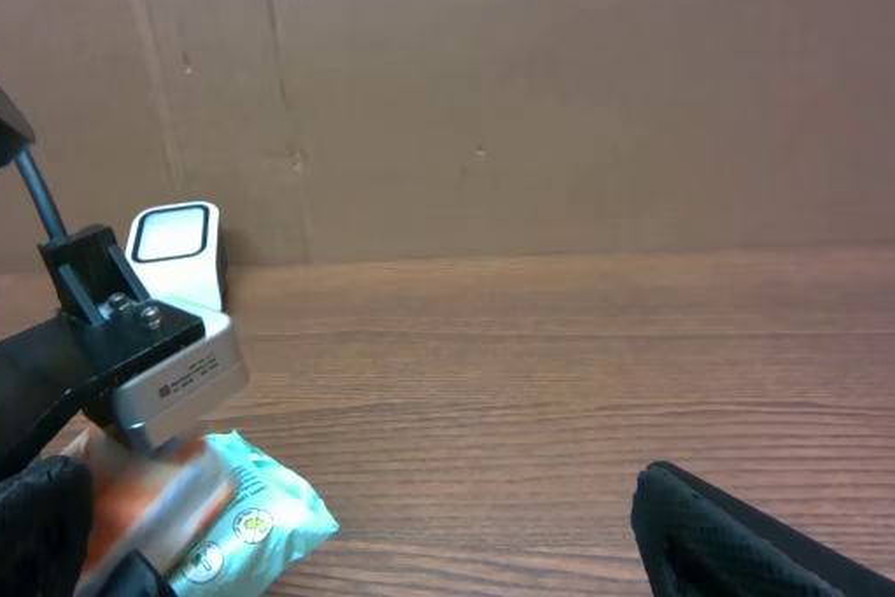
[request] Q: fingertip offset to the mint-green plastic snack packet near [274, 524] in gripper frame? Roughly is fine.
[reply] 30 mm left, 80 mm down and 65 mm forward.
